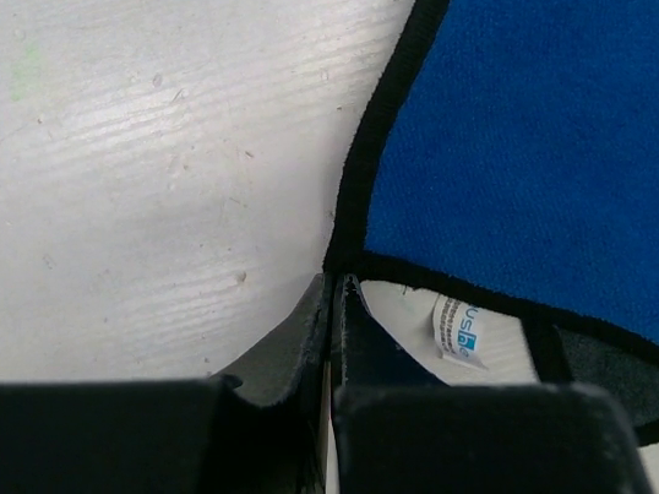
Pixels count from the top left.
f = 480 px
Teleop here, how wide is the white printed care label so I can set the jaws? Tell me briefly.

In reality, the white printed care label is 17 millimetres wide.

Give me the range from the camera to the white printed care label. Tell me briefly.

The camera is separated from the white printed care label by 164 millimetres.

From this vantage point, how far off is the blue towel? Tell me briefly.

Along the camera's viewing axis, the blue towel is 152 millimetres out.

